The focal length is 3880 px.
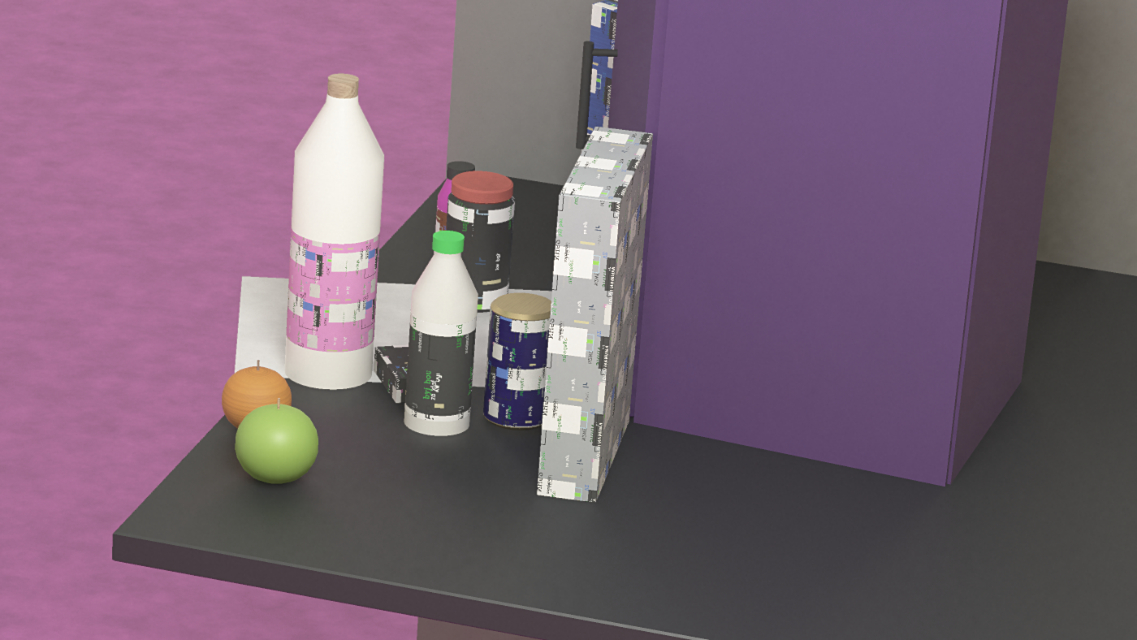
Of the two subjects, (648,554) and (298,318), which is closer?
(648,554)

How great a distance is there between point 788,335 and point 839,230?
12.2cm

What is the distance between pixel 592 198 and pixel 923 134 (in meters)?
0.330

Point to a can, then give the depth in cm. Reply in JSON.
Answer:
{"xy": [516, 361], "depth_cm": 376.5}

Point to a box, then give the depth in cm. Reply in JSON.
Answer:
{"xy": [594, 313], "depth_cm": 358.0}

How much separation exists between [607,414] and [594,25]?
640 millimetres

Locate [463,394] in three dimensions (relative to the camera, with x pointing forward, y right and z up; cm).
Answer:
(376.5, -10.2, -7.2)

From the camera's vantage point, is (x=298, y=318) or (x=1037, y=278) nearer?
(x=298, y=318)

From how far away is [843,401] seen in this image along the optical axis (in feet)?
12.298

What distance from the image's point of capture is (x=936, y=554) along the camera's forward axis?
3596 mm

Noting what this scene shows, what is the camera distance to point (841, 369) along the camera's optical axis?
3738 mm

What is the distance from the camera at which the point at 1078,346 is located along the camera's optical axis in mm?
4110

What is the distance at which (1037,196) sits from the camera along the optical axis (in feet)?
12.782

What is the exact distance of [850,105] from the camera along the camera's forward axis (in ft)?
11.959

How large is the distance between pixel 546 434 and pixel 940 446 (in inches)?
15.40

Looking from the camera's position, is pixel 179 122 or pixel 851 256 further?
pixel 179 122

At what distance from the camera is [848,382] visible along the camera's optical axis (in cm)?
374.0

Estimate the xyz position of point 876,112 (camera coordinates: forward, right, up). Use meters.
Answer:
(3.639, 0.289, 0.195)

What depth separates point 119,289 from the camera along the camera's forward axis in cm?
635.7
